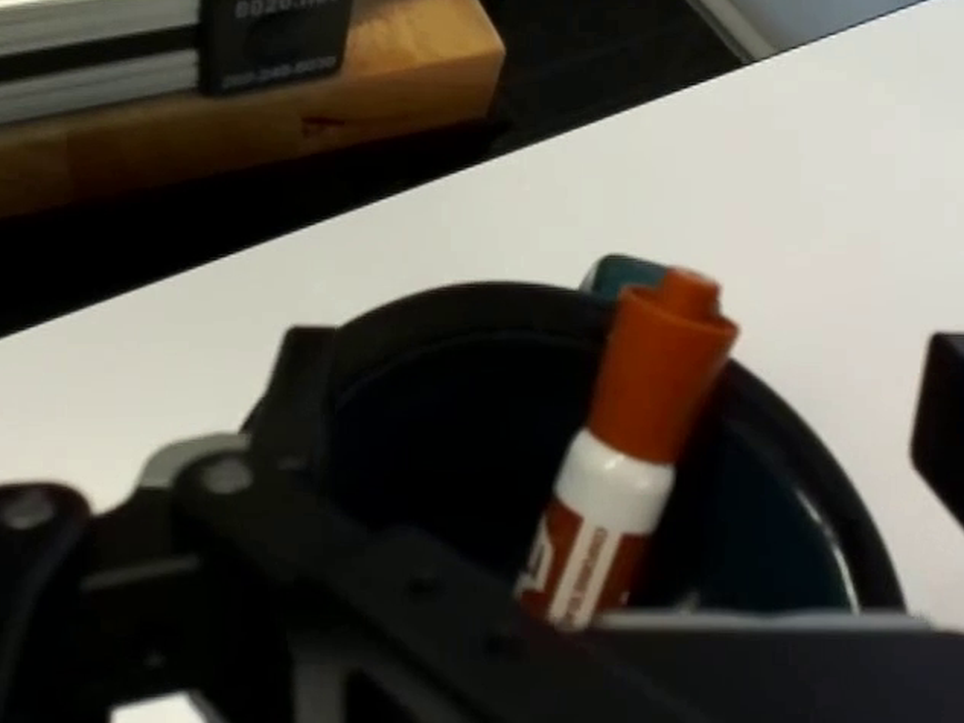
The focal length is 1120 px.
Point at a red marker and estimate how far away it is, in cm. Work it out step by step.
Pixel: (669, 343)
Edge pixels: (584, 431), (674, 468)
Size in the image = √((674 - 584)² + (468 - 431)²) = 97 px
Actual size ≈ 1.5 cm
Distance from the camera = focal length × actual size / size in the image = 1120 × 1.5 / 97 = 17.3 cm
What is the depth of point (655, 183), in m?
0.324
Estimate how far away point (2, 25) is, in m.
0.241
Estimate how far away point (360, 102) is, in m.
0.303
